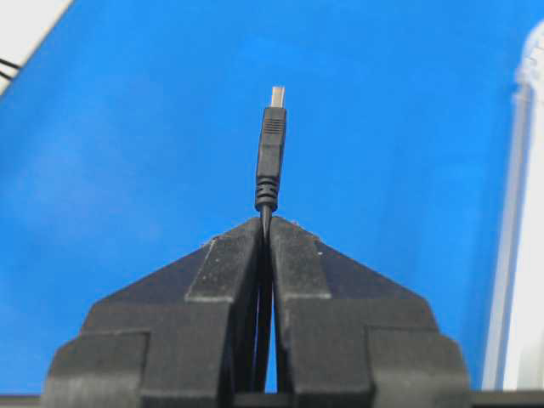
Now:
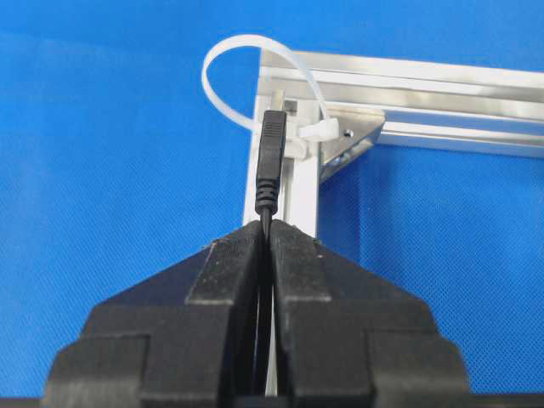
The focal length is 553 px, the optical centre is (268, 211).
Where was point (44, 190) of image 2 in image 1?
[337, 103]
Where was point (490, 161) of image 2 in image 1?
out of view
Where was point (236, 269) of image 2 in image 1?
on the gripper
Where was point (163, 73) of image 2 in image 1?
[437, 28]
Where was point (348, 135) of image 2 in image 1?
out of view
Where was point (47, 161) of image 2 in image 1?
[338, 81]
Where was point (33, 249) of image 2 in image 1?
[328, 146]
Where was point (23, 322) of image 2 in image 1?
[321, 200]
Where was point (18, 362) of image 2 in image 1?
[317, 229]
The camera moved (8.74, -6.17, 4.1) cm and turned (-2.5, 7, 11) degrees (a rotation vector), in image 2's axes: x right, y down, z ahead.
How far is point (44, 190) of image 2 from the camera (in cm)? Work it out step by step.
In image 1: (337, 103)
Lens distortion: small
Without the rotation = (337, 103) rotated by (2.5, -7, -11) degrees = (246, 74)
Disparity in x = 246 - 44 = 202 px
Pixels from centre = 246 - 268 = -22 px
Depth = (focal length · move right - pixels from centre · move ahead) / disparity = (553 · 8.74 - (-22) · 4.1) / 202 = (4833.22 - (-90.2)) / 202 = 4923.42 / 202 = 24.4 cm
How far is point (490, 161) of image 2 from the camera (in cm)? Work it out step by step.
In image 1: out of view, so can't triangulate
Depth by eye ≈ 25.6 cm
